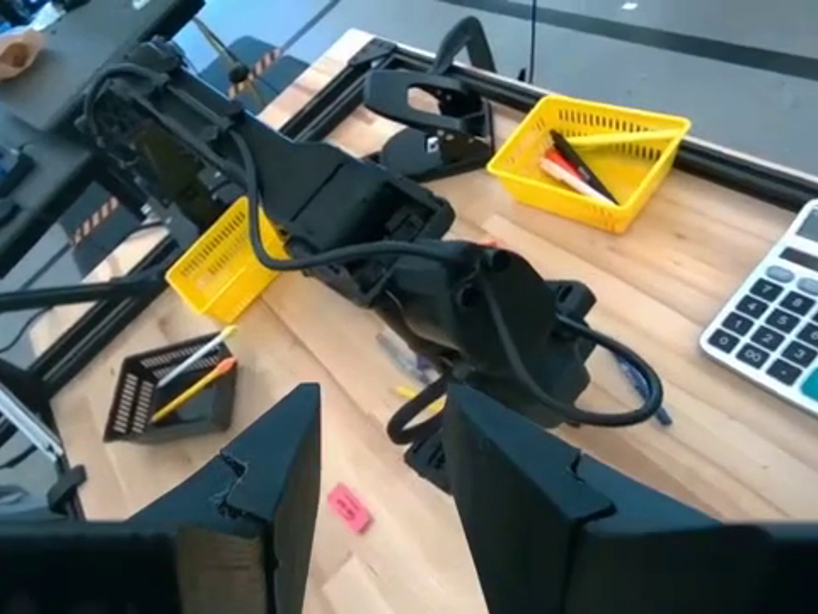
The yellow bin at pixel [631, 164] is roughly 155 mm across.
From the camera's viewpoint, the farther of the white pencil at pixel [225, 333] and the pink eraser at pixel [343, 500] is the white pencil.
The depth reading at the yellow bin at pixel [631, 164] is 558 mm.
